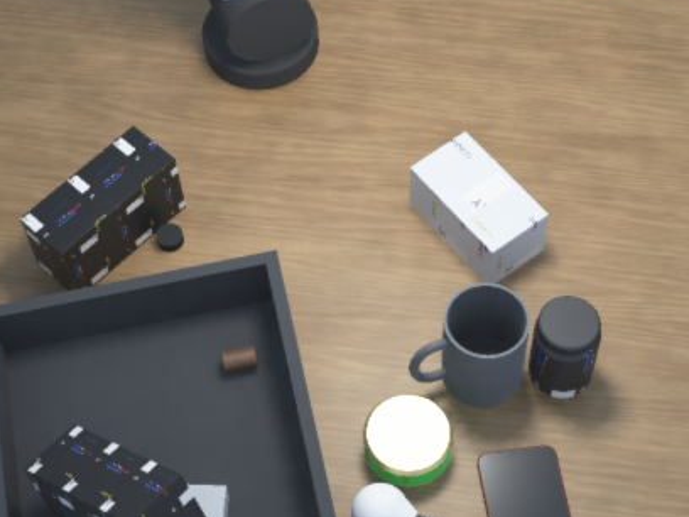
- Estimate the distance between the camera and pixel (634,102). In metres, please. Digits only.
= 1.63
- Estimate the distance between the camera and pixel (113,318). In metres, please. Digits only.
= 1.48
- Estimate the distance between the camera and pixel (70,311). In metres, please. Digits only.
= 1.45
- Estimate the distance between the camera and pixel (122,282). In metres, please. Digits only.
= 1.44
- Estimate the distance between the camera and pixel (233,208). In metres, please. Digits only.
= 1.57
